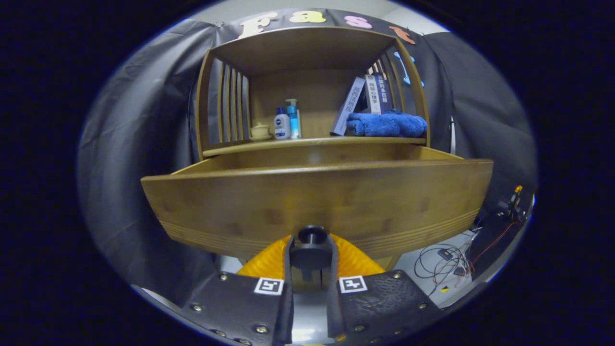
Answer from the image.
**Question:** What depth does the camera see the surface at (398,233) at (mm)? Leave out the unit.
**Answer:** 147

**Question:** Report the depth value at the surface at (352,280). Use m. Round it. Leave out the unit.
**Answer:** 0.07

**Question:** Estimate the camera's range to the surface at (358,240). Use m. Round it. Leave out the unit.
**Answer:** 0.15

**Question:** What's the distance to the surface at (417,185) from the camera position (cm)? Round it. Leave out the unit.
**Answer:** 13

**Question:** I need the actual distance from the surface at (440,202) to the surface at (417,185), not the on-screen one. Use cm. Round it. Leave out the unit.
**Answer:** 5

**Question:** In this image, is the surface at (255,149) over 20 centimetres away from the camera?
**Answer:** Yep

